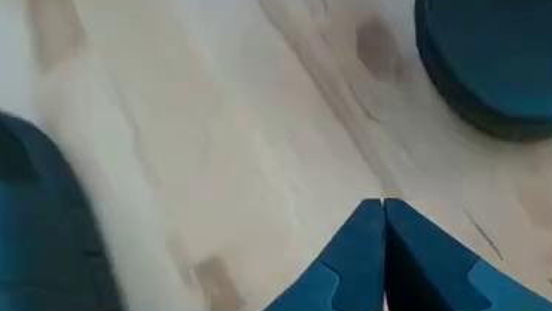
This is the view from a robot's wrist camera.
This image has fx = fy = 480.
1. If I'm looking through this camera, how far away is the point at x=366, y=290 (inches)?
2.5 inches
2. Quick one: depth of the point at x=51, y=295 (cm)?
17.2 centimeters
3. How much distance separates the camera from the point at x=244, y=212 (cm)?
19.9 centimeters
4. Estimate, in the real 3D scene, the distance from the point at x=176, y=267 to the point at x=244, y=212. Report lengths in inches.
1.4 inches
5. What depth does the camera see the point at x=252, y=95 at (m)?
0.210 meters
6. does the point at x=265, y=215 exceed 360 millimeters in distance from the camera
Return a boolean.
false
